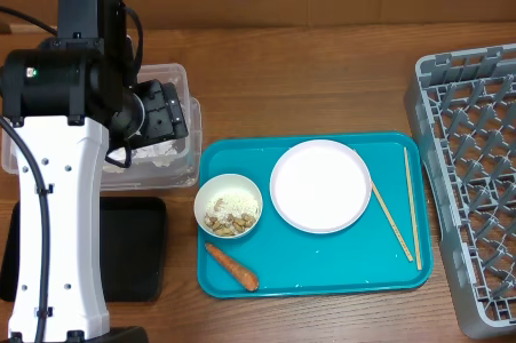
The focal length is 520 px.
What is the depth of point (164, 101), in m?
0.601
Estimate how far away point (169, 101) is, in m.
0.622
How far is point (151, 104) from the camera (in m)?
0.601
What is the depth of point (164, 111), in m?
0.601
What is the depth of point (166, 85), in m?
0.629
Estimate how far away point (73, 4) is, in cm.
47.8
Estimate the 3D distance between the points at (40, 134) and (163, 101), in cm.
20.4
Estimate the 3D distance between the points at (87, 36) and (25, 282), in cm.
22.8
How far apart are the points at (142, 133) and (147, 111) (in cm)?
2.5
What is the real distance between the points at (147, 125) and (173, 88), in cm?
6.3
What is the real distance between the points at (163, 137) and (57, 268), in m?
0.240
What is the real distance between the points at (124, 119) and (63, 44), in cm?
8.7
